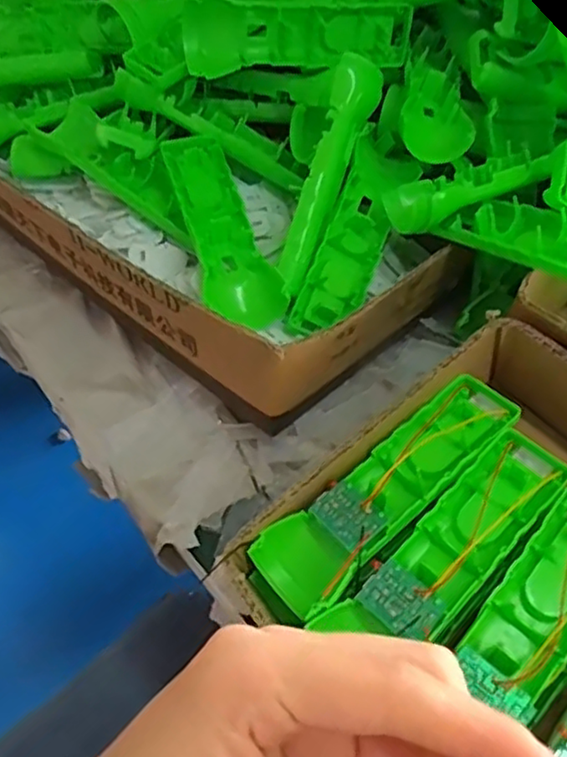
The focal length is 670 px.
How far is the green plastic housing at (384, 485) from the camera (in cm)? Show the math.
Edges: (265, 601), (482, 383)
Physical size ≈ 16.5 cm
Size in pixels = √((482 - 265)² + (601 - 383)²) = 308 px
Distance from the camera = focal length × physical size / size in pixels = 670 × 16.5 / 308 = 35.9 cm
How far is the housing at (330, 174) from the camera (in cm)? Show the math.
Edges: (363, 57), (293, 296)
Physical size ≈ 16.6 cm
Size in pixels = √((363 - 293)² + (296 - 57)²) = 249 px
Distance from the camera = focal length × physical size / size in pixels = 670 × 16.6 / 249 = 44.7 cm
